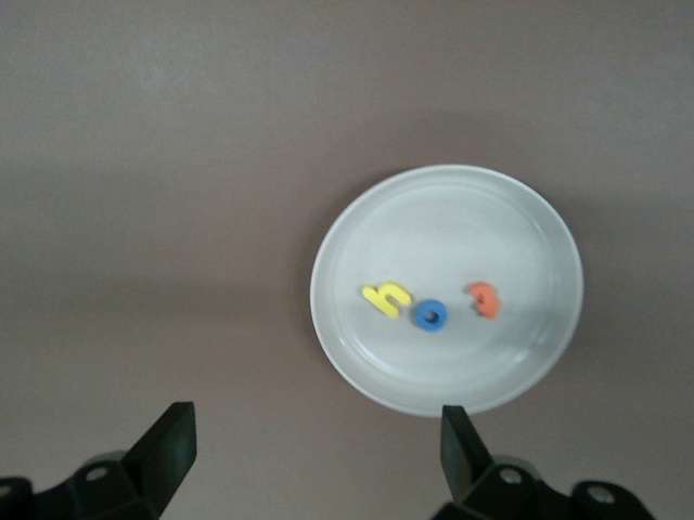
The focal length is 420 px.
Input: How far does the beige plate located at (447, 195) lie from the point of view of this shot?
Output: approx. 303 mm
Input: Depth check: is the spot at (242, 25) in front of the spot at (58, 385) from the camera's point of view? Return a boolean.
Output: true
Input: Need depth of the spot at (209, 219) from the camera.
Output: approx. 329 mm
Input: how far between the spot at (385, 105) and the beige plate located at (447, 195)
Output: approx. 78 mm
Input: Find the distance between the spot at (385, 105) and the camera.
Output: approx. 297 mm
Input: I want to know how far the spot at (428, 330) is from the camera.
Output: approx. 337 mm
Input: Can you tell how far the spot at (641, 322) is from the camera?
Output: approx. 332 mm
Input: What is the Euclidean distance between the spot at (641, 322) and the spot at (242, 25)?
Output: approx. 376 mm
